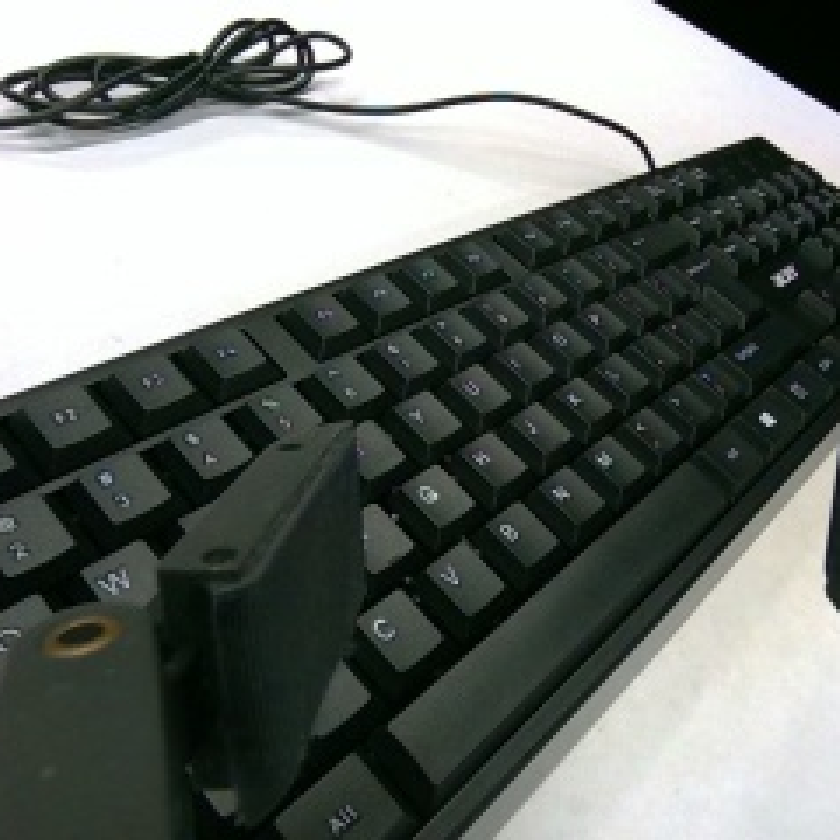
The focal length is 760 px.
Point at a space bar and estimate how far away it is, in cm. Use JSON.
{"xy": [446, 733], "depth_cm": 14.1}
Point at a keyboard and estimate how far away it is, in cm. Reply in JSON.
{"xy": [589, 372], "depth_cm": 22.2}
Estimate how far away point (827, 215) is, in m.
0.350
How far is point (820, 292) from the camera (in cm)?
30.2
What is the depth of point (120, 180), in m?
0.246
